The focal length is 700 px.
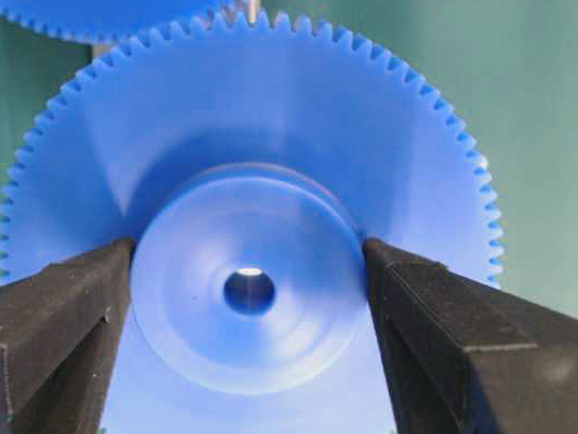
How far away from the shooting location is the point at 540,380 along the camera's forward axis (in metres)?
0.093

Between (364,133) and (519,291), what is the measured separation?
14.6 centimetres

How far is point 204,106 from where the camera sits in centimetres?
16.2

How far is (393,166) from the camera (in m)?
0.168

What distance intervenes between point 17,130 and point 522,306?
0.222 m

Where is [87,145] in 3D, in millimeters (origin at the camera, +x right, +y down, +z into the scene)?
(-47, -17, 163)

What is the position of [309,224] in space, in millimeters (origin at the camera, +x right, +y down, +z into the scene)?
(5, 2, 156)

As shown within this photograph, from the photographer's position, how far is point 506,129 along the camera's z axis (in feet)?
0.898

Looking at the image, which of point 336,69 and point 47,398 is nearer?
point 47,398

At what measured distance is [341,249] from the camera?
158 millimetres

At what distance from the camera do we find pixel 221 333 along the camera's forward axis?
0.163 m

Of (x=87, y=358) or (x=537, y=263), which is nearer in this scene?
(x=87, y=358)

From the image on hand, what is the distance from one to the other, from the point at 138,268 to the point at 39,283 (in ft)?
0.117

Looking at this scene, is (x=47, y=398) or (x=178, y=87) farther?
(x=178, y=87)

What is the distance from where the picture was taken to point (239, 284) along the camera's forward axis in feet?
0.549

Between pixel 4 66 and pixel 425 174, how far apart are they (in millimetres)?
186

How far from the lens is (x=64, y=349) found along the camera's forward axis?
119mm
